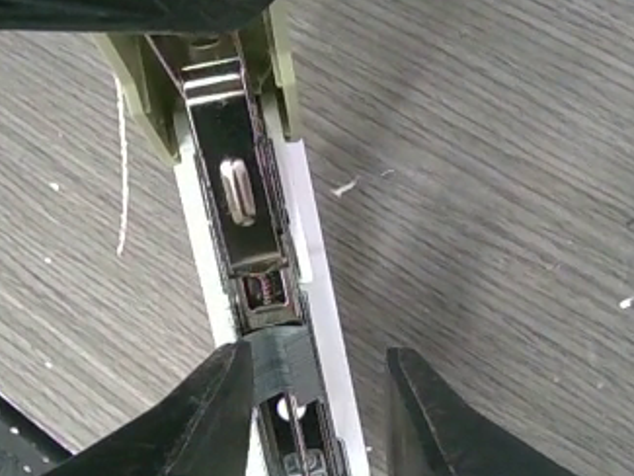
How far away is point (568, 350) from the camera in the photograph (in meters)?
0.19

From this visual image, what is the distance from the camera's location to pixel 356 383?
0.21 m

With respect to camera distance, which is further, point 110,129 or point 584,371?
point 110,129

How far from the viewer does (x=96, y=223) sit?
235 millimetres

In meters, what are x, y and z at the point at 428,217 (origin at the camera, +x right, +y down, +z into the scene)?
(0.030, -0.005, 0.204)

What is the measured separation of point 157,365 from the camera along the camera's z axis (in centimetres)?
22.8

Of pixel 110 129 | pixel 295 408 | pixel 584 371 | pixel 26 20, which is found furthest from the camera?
pixel 110 129

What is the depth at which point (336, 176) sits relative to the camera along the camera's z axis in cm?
21.2

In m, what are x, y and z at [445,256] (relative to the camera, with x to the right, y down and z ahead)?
(0.034, 0.005, 0.203)

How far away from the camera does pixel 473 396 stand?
200 mm

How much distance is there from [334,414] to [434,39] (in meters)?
0.10

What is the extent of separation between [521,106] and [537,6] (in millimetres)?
25

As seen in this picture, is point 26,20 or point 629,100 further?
point 629,100

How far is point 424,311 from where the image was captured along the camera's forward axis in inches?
8.03

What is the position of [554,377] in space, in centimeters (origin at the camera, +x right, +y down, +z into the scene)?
(6.1, 3.6, 19.3)

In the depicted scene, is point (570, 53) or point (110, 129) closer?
point (570, 53)

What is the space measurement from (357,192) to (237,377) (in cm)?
9.5

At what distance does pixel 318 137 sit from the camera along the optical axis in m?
0.21

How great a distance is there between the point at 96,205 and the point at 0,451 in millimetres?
87

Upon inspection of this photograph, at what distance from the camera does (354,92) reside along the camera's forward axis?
8.32 inches

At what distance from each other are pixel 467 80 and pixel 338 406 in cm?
9.1

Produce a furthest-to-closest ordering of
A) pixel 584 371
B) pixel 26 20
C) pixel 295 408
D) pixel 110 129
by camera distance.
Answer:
pixel 110 129, pixel 584 371, pixel 295 408, pixel 26 20

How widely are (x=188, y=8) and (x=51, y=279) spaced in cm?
17.9
